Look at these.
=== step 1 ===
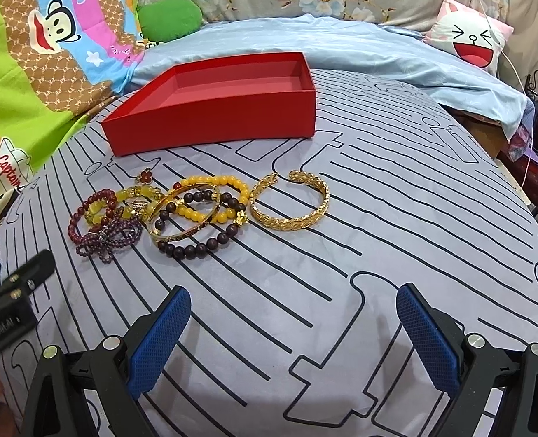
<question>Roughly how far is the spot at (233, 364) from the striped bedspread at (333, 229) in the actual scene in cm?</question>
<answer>10.7</answer>
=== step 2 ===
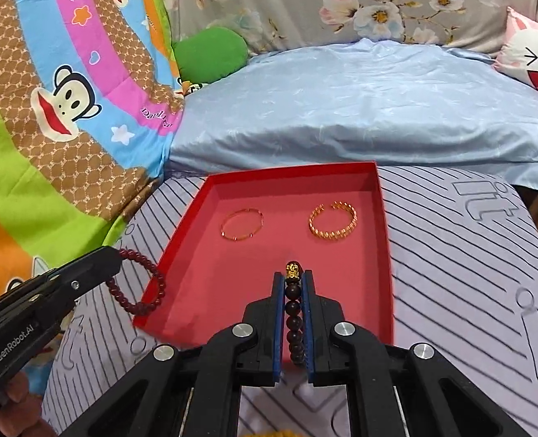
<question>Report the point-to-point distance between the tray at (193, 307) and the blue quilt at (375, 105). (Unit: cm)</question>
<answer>47.7</answer>
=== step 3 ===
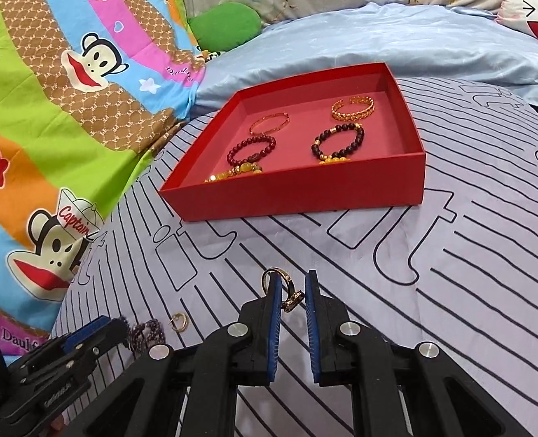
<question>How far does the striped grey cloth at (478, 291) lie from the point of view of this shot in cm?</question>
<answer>11.7</answer>
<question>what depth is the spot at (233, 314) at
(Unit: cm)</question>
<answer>18.2</answer>
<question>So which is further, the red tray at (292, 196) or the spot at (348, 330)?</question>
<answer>red tray at (292, 196)</answer>
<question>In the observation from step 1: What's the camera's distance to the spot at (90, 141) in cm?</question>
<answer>32.0</answer>
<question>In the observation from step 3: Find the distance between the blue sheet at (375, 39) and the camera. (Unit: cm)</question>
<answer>44.1</answer>
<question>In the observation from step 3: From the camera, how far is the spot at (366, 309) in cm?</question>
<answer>14.7</answer>
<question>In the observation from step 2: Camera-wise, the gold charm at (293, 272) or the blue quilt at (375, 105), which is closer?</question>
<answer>gold charm</answer>
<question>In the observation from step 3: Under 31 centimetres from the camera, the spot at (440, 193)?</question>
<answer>yes</answer>
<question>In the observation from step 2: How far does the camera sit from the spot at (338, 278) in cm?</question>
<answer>25.1</answer>
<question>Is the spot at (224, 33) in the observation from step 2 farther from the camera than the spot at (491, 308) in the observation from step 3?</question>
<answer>yes</answer>
